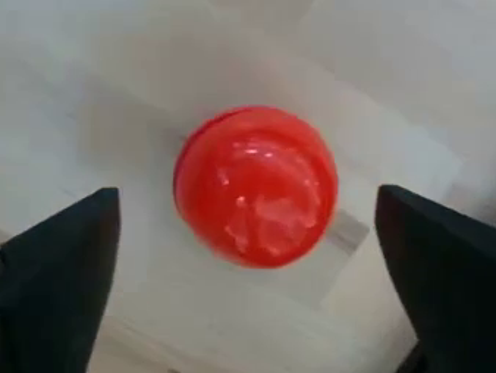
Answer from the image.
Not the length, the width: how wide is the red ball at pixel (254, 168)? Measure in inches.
2.1 in
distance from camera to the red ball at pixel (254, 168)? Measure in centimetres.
14.8 cm
